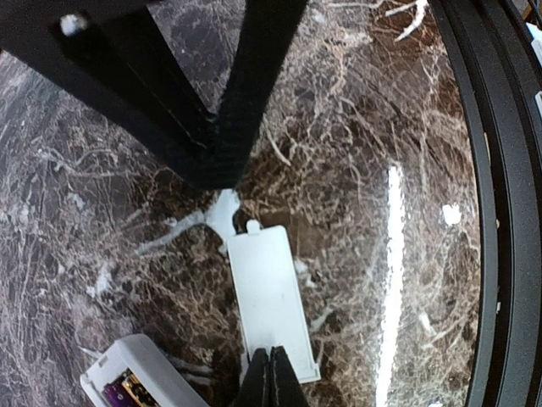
[INFO] camera range to pixel (157, 166) (centimeters): 13.0
[INFO] Euclidean distance pixel (439, 252) to pixel (304, 268) (centimeters): 5.7
[INFO] pixel (382, 111) ↔ pixel (143, 217) distance (centimeters): 11.9
[INFO] lens-to-pixel (134, 129) distance (centimeters): 7.2
[INFO] pixel (295, 299)–pixel (134, 129) distance (centimeters): 8.2
[INFO] pixel (295, 299) depth (centimeters): 10.7
[INFO] distance camera to pixel (382, 111) (centimeters): 12.1
